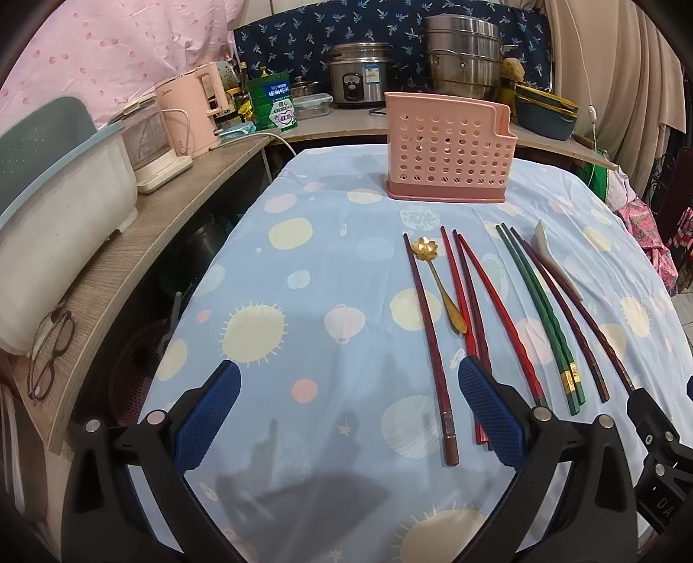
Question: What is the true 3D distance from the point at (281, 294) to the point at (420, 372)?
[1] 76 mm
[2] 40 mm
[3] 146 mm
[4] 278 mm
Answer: 3

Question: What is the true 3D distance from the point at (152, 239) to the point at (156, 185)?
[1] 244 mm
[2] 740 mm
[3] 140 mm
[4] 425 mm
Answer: 1

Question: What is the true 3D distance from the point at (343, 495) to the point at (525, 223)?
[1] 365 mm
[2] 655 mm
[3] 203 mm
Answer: 1

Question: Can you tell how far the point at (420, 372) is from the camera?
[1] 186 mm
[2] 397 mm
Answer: 1

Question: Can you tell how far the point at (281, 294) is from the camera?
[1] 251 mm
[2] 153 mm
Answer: 1

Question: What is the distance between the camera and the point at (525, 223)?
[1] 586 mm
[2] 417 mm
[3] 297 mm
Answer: 3

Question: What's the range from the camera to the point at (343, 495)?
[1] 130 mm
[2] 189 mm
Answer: 1

